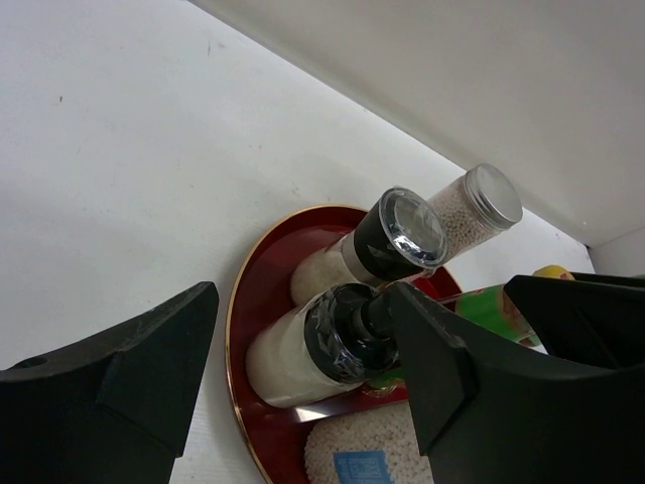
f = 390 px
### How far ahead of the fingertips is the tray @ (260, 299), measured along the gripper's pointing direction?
9.4 centimetres

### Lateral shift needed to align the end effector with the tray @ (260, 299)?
4.1 centimetres left

